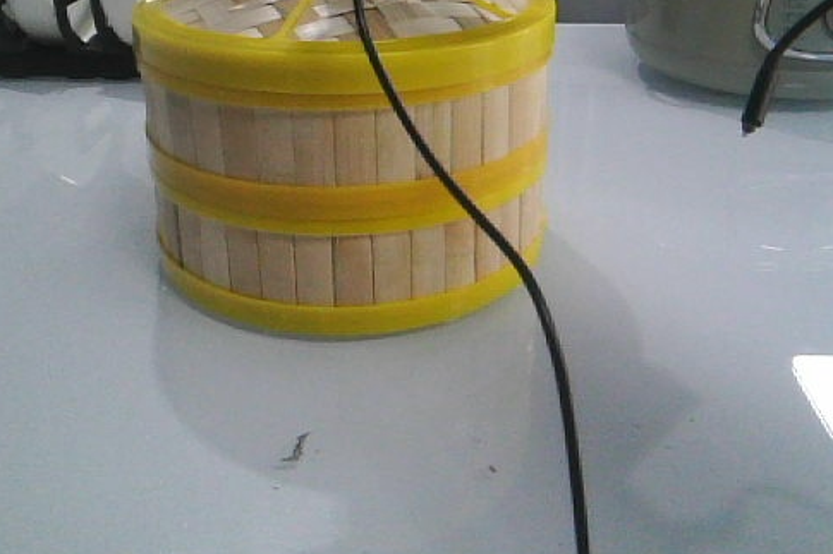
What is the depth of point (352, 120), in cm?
36.1
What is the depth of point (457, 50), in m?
0.362
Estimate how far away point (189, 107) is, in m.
0.380
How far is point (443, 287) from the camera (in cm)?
40.2
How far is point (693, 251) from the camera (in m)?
0.484
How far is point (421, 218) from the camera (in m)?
0.385
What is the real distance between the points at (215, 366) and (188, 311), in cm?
4.9
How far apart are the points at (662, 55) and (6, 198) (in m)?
0.516
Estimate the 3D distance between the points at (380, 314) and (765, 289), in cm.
20.7
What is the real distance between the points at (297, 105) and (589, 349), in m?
0.177
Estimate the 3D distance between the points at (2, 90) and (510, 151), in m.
0.551
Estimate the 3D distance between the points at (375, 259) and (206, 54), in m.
0.118
